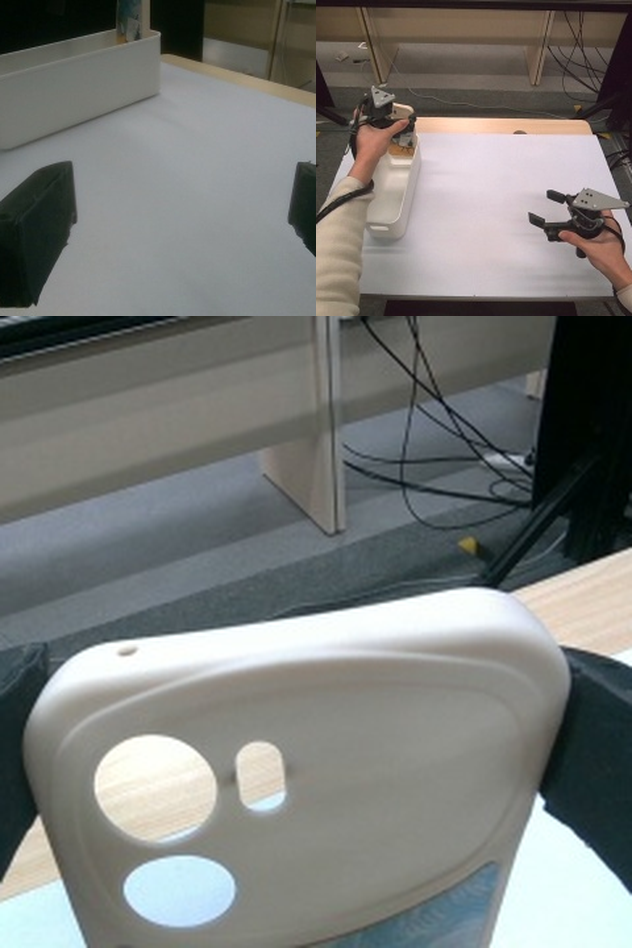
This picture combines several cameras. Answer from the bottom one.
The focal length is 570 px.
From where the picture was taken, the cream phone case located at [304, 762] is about 8.4 centimeters away.
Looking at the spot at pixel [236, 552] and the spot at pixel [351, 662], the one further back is the spot at pixel [236, 552].
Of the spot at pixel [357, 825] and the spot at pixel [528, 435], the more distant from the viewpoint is the spot at pixel [528, 435].
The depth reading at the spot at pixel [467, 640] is 8.2 centimeters.
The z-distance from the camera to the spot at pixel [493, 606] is 8.6 centimeters.
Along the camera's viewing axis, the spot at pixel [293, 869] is 9.3 centimeters out.
